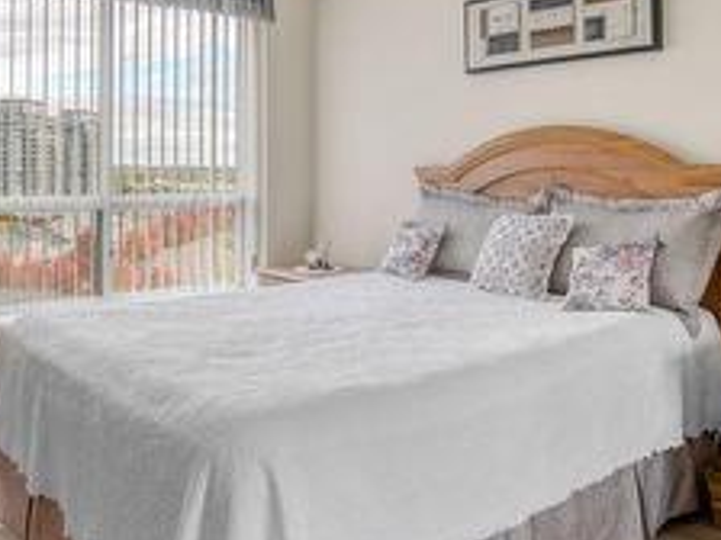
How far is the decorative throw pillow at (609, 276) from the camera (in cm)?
278.4
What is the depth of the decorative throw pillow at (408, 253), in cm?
360.2
